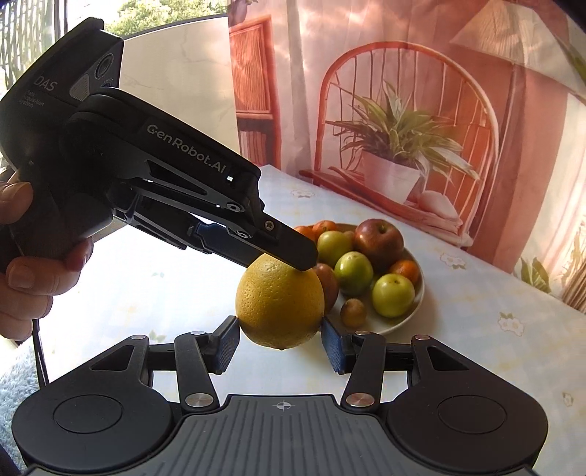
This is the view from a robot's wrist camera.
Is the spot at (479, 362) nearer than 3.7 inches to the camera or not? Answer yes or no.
no
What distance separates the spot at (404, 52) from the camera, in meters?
The spot at (404, 52) appears at a camera distance of 0.350 meters.
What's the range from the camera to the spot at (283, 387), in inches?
In this image, the depth of the spot at (283, 387) is roughly 8.8 inches.
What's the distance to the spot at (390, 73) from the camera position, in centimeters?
The spot at (390, 73) is at a depth of 39.4 centimeters.
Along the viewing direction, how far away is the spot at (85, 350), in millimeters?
The camera sees the spot at (85, 350) at a depth of 246 millimeters.
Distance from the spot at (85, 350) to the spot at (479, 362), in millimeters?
The spot at (479, 362) and the spot at (85, 350) sit about 439 millimeters from each other.
